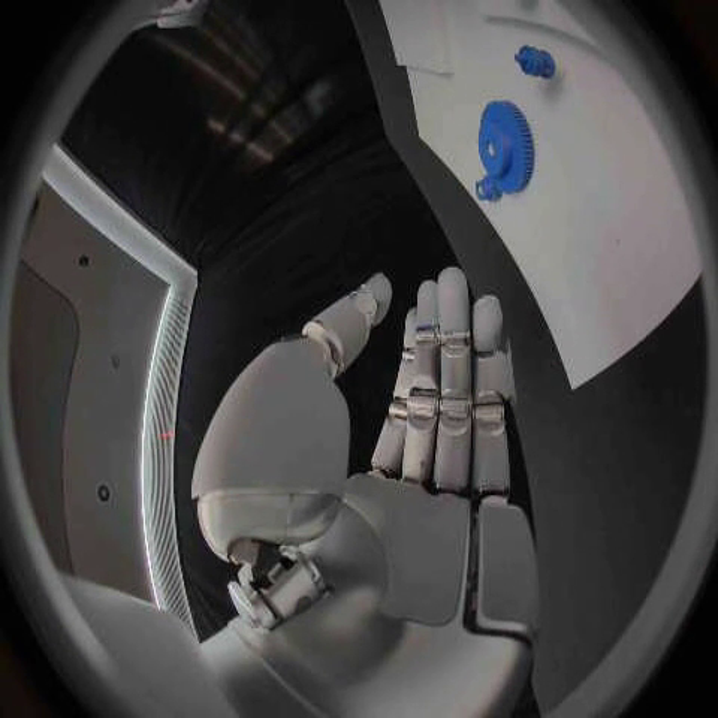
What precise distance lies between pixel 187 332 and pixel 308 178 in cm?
121.6

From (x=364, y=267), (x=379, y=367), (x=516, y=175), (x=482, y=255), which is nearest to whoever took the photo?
(x=516, y=175)

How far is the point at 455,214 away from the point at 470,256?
0.198ft

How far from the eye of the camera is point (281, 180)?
3.401 ft

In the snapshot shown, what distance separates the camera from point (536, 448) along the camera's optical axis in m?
0.21

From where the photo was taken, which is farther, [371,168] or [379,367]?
[371,168]

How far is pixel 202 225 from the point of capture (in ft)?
3.46

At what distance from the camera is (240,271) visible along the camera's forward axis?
1081 millimetres

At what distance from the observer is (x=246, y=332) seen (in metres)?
0.93

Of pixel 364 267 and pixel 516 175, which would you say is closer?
pixel 516 175

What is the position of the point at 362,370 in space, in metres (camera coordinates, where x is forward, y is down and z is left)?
(0.688, 0.030, 0.000)

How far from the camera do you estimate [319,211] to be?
95.0 centimetres

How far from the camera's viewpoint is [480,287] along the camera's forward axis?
0.28m

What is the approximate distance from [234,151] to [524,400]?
1.47 m

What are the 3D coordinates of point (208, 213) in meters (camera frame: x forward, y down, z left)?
(1.010, -0.784, 1.031)

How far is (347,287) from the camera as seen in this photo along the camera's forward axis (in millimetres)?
777

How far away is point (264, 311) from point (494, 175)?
98.5 cm

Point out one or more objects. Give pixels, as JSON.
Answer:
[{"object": "grey wall panel", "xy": [75, 376]}]
